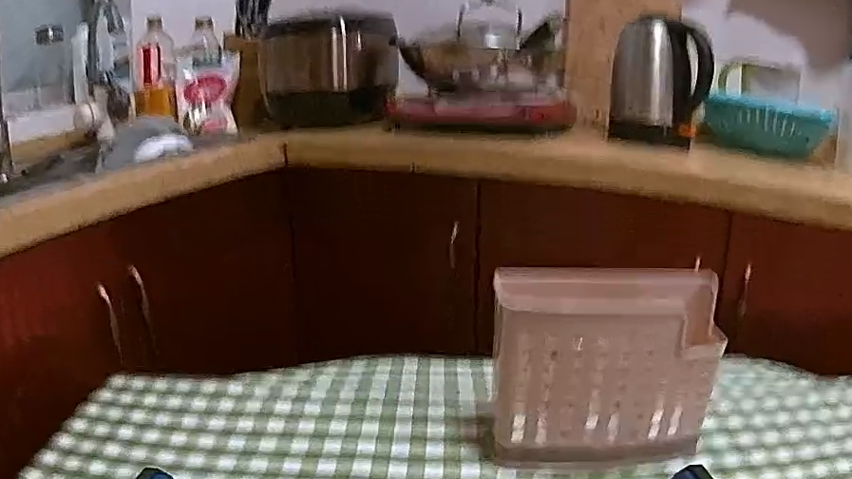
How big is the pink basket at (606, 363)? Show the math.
True size ≈ 15.6 cm
Opposite edges: (609, 461), (610, 270)
Size in pixels = √((610 - 609)² + (461 - 270)²) = 191 px
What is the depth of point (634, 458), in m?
0.458
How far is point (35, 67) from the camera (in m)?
1.093
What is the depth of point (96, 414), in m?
0.521
